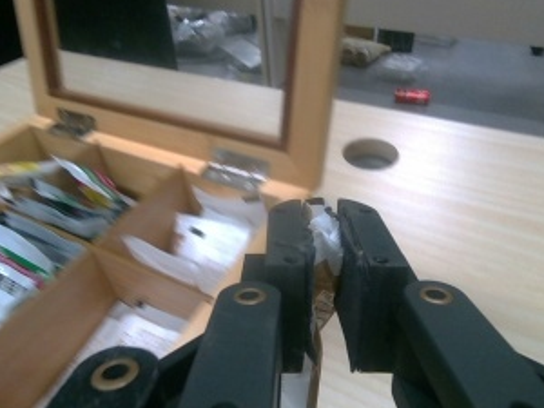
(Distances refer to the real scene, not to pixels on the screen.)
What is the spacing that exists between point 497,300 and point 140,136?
0.802ft

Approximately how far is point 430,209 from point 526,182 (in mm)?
90

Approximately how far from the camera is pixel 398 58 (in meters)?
1.906

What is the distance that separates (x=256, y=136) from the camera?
8.54 inches

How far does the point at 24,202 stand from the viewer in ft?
0.688

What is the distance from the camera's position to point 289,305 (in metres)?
0.076

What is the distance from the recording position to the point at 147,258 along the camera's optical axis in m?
0.186

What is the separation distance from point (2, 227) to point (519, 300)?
291 millimetres

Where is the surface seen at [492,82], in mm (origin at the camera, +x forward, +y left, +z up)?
(1688, -963, 531)

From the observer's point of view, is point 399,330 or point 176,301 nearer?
point 399,330

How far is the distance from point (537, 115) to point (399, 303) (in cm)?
176.4

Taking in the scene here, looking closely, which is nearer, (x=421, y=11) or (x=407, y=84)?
(x=421, y=11)

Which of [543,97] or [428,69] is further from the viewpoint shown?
[428,69]

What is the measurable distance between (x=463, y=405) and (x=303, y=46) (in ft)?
0.549

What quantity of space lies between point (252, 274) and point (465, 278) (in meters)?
0.215

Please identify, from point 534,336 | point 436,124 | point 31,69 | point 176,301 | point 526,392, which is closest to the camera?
point 526,392

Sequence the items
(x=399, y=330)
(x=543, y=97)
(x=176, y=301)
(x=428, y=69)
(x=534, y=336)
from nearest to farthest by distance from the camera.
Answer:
1. (x=399, y=330)
2. (x=176, y=301)
3. (x=534, y=336)
4. (x=543, y=97)
5. (x=428, y=69)

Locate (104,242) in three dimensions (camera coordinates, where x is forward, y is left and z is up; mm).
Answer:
(191, 80, -18)

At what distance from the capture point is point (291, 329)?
78mm

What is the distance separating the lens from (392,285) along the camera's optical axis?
7.4 centimetres

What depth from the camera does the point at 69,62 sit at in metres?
0.279

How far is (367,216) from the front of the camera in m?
0.094

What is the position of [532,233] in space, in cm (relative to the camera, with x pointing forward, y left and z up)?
(27.4, -18.6, -2.1)
